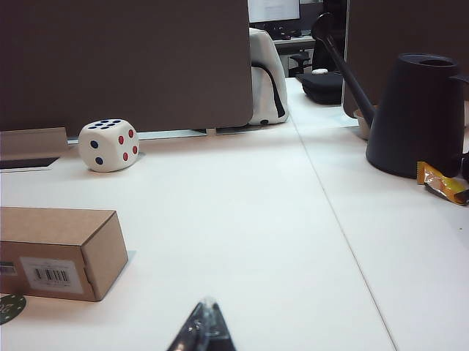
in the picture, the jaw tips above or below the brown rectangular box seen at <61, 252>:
below
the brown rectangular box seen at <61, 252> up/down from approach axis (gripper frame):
down 14 centimetres
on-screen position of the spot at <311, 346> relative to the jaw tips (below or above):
below
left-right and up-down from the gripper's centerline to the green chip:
left 22 centimetres, then down 20 centimetres
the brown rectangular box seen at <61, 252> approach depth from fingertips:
16 centimetres
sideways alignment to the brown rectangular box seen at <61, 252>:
left 16 centimetres
